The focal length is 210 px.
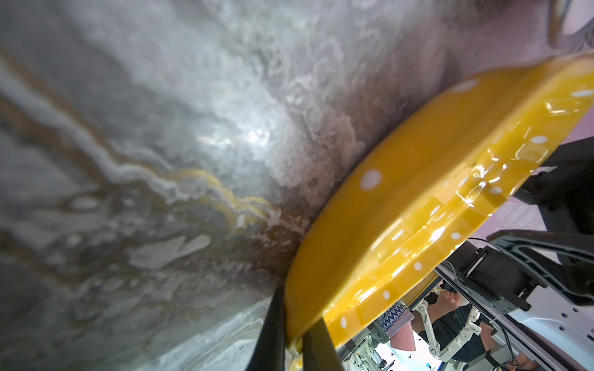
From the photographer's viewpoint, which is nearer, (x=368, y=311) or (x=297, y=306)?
(x=297, y=306)

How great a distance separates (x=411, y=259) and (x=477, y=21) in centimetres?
16.0

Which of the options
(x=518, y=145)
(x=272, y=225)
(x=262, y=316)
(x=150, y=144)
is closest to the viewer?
(x=150, y=144)

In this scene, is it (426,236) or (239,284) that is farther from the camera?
(426,236)

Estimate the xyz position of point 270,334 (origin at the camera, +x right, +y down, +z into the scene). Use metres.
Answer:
(-0.009, 0.045, 0.069)

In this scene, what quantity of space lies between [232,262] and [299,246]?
3.1cm

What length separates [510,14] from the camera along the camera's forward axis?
86 millimetres

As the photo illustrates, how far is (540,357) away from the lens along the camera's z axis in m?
0.58

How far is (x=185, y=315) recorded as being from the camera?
0.07 metres

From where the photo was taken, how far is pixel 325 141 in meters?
0.06

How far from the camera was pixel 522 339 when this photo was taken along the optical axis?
1.979 feet

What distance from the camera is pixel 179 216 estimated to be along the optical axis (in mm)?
45

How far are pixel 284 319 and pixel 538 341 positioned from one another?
0.93 meters

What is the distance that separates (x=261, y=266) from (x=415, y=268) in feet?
0.52

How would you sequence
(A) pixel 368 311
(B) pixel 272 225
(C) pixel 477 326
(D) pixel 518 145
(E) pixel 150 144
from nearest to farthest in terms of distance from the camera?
(E) pixel 150 144
(B) pixel 272 225
(D) pixel 518 145
(A) pixel 368 311
(C) pixel 477 326

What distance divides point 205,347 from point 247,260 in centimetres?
5.0

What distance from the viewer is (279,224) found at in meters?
0.07

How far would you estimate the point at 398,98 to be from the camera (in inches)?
2.81

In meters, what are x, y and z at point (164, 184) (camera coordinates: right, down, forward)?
(-0.025, 0.000, 0.039)

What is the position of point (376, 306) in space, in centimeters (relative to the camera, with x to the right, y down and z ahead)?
(6.7, 9.5, 18.1)

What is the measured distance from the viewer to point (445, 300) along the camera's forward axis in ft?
3.88

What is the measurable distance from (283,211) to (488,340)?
1.09 meters

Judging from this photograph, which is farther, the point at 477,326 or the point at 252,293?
the point at 477,326
